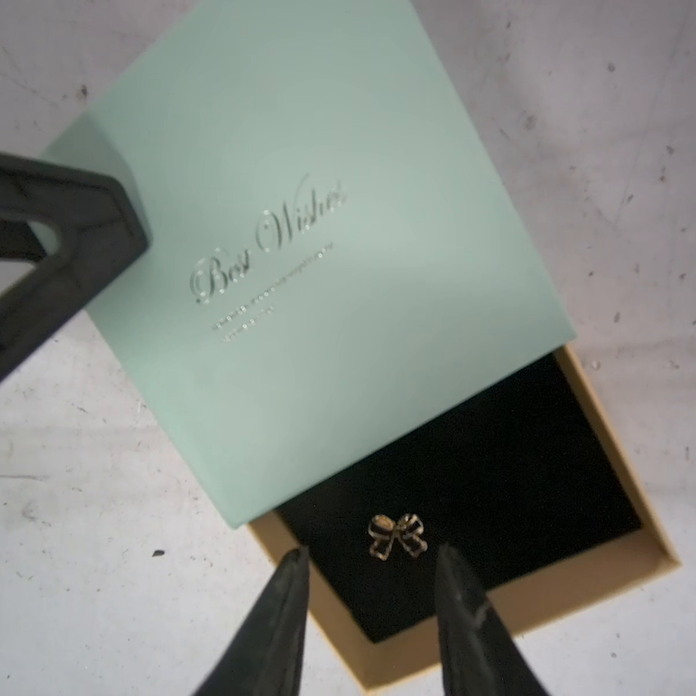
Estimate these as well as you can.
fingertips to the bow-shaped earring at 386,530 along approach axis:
28 mm.
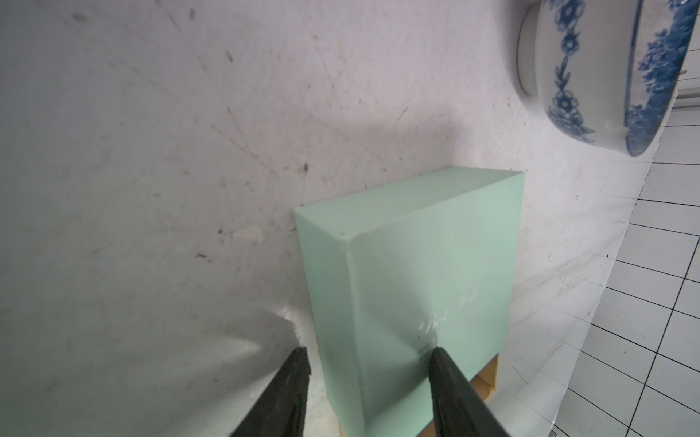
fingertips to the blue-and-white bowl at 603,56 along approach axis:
48 mm.
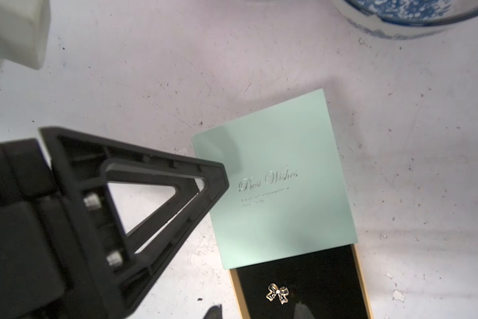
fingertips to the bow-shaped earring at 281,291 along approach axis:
62 mm.
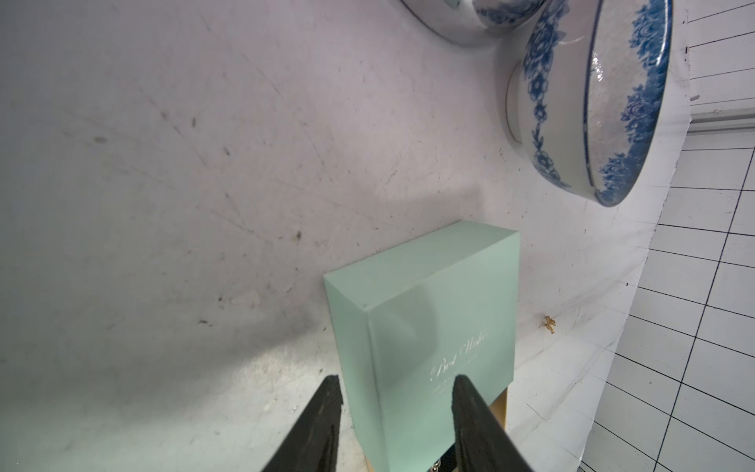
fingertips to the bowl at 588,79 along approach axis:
55 mm.
